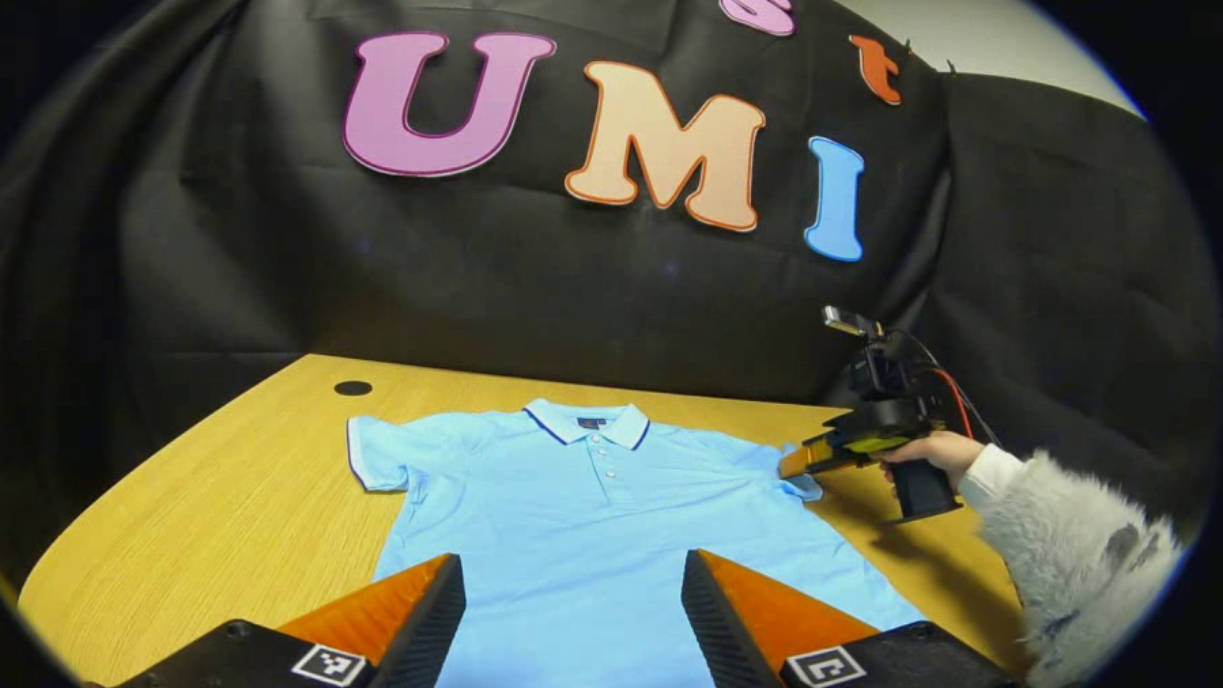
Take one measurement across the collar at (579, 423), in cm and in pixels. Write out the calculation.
Physical size ≈ 13.3 cm
Opposite edges: (537, 420), (648, 428)
Size in pixels = √((648 − 537)² + (428 − 420)²) = 111 px
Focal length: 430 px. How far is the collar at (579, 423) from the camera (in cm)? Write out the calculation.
Distance from the camera = focal length × physical size ÷ size in pixels = 430 × 13.3 ÷ 111 = 51.5 cm
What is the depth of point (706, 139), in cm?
56.4
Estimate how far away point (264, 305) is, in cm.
53.2
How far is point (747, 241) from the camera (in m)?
0.641
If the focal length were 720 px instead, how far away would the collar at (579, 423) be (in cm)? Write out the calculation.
Distance from the camera = focal length × physical size ÷ size in pixels = 720 × 13.3 ÷ 111 = 86.3 cm
